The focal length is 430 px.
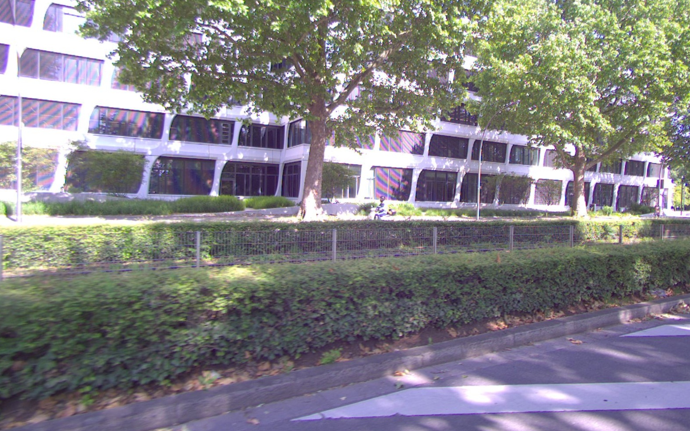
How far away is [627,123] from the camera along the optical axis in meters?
35.3

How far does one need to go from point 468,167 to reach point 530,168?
9779 millimetres

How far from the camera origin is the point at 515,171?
49.0 meters

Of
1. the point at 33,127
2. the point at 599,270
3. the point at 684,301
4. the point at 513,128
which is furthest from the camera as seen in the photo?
the point at 513,128

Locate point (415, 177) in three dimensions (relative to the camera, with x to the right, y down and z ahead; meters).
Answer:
(7.09, -3.62, 42.89)

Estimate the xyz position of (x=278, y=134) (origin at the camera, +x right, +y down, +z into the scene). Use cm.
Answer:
(-640, -750, 4213)

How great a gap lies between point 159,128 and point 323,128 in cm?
1919

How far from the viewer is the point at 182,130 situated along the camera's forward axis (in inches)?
1504

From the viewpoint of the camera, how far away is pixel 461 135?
45.4 metres

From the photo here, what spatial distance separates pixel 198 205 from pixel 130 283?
2102 centimetres

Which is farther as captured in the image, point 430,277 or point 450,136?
point 450,136

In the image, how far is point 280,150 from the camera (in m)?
41.6

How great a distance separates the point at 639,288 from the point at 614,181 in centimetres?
6125

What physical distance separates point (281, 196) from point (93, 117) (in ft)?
52.3

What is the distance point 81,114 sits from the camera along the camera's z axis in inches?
1360

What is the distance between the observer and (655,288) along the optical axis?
7028mm

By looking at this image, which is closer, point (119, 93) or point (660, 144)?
point (119, 93)

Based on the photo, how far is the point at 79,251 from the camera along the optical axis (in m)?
9.25

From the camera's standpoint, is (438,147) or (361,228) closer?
(361,228)

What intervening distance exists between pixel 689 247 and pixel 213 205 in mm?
25943

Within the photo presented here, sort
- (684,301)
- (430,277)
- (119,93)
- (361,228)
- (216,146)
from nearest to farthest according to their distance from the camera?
(430,277) < (684,301) < (361,228) < (119,93) < (216,146)

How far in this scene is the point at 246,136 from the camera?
4066 cm

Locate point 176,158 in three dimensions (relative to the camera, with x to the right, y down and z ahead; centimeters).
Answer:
(-1453, -471, 3819)
